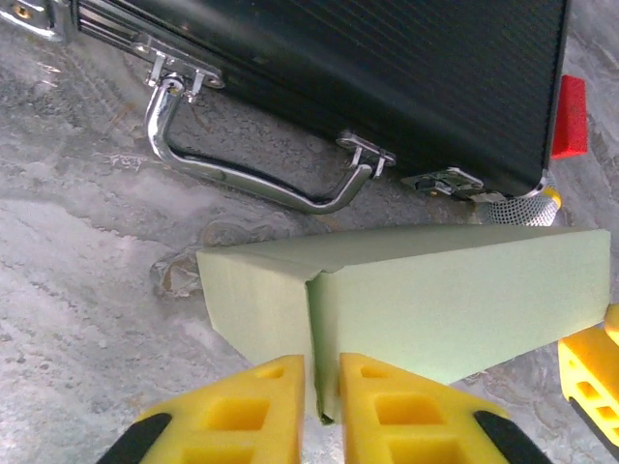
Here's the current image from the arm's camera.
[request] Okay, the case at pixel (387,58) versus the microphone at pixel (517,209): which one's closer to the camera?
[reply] The case is the nearer one.
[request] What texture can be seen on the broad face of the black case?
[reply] It has fine parallel ridges running across it.
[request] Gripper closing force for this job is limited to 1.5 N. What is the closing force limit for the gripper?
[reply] 1.5 N
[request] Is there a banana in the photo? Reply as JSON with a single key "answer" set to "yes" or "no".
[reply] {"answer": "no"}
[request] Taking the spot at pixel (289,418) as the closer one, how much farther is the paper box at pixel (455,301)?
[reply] 2.2 inches.
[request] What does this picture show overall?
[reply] Yellow gripper fingers are positioned over a pale green folded paper object on a grey surface, with a black case with a metal handle and a few small items nearby.
